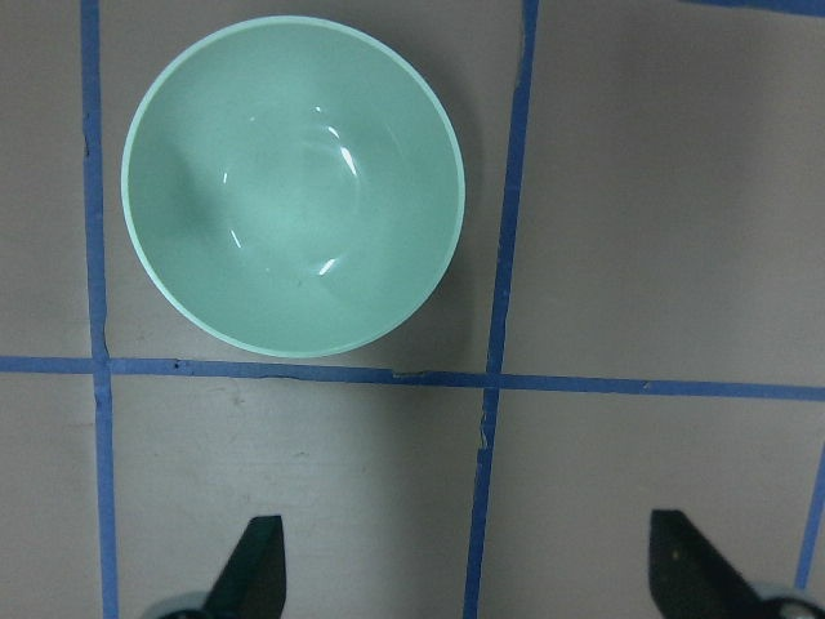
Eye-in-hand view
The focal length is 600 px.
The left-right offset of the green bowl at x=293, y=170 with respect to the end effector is 8.3cm left.
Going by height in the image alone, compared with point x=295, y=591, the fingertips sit higher.
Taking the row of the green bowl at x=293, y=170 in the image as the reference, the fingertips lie below it.
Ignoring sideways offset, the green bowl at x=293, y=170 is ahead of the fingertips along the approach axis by 19.2cm.
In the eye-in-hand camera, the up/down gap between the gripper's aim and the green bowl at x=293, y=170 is 11.6cm up.
